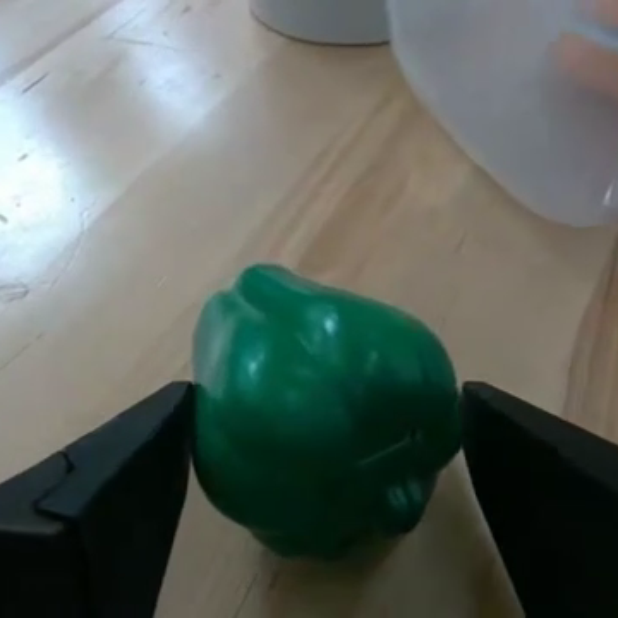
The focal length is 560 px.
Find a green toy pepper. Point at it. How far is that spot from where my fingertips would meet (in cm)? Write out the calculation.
Where the fingertips would meet: pixel (338, 411), depth: about 11.0 cm
Green toy pepper: pixel (327, 387), depth: about 8.4 cm
Forward = object depth - fingertip depth = 8.4 - 11.0 = -2.6 cm
Right of the fingertips: about -0.4 cm
Down from the fingertips: about -0.8 cm
Total distance = sqrt(forward^2 + right^2 + down^2) = sqrt((-2.6)^2 + (-0.4)^2 + (-0.8)^2) = 2.7 cm
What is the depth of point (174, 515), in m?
0.092
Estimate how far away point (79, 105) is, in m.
0.209
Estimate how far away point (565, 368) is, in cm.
12.8
